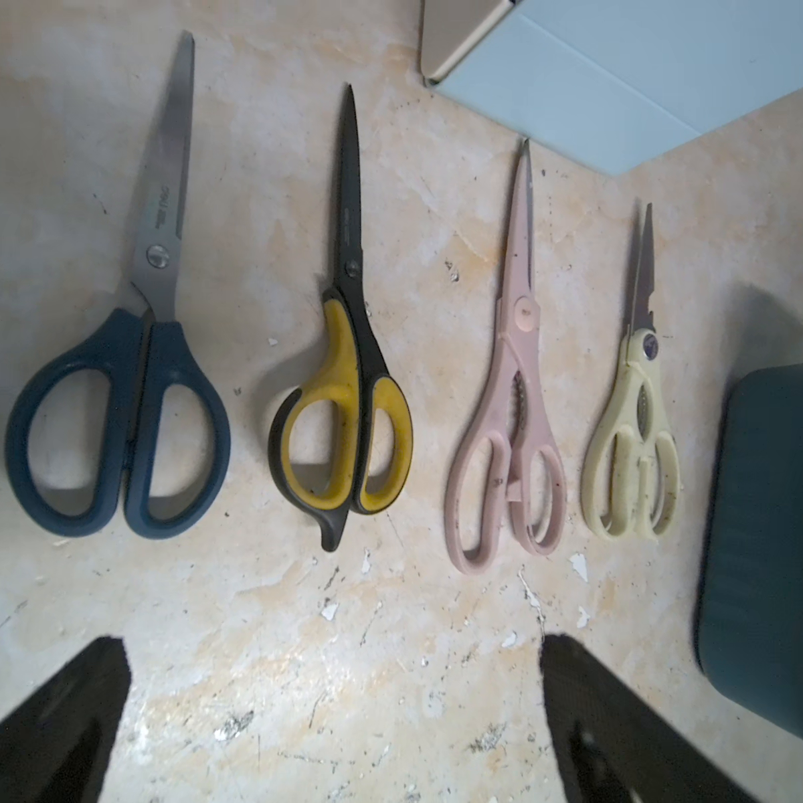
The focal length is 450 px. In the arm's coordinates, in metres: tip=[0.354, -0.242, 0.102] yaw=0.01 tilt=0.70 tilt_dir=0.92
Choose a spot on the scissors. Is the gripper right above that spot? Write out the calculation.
Scissors: at (142, 369)
Going straight down, the gripper lands at: (242, 557)
Gap right in the image ≈ -0.037 m
Gap up in the image ≈ 0.064 m
Image right, in the arm's axes = (cos(yaw), sin(yaw)) = (cos(0.01), sin(0.01)) = (1.000, 0.010)
Image up, in the arm's axes = (-sin(yaw), cos(yaw)) = (-0.010, 1.000)
Move = gap right × image right + gap up × image up = -0.037 × (1.000, 0.010) + 0.064 × (-0.010, 1.000) = (-0.038, 0.064) m
New position = tip + move = (0.354, -0.242) + (-0.038, 0.064) = (0.316, -0.178) m
Distance to move = √((-0.038)² + 0.064²) = 0.074 m
Lined up (within 0.02 m)? 0.074 ≥ 0.02, so no
